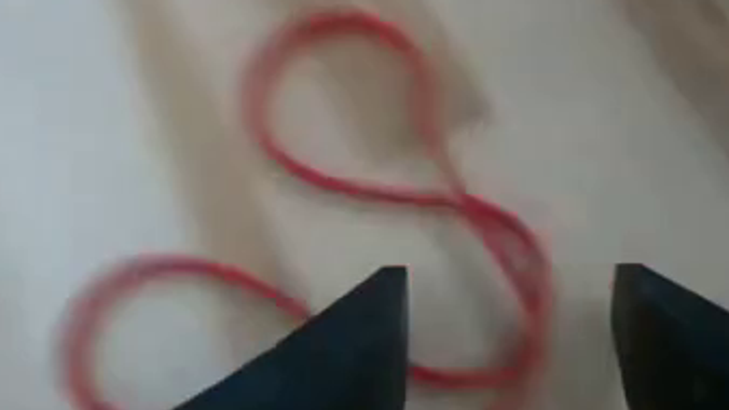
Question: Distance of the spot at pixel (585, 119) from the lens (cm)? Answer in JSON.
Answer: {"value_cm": 11.8}

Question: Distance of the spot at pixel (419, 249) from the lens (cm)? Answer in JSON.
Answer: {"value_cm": 11.6}

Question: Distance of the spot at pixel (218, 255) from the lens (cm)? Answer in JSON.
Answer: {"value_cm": 12.1}

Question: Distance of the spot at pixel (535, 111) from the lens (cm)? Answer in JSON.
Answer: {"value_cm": 12.0}

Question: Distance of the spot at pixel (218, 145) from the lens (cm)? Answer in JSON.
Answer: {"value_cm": 12.7}

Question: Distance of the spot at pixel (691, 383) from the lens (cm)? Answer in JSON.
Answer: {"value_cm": 7.5}

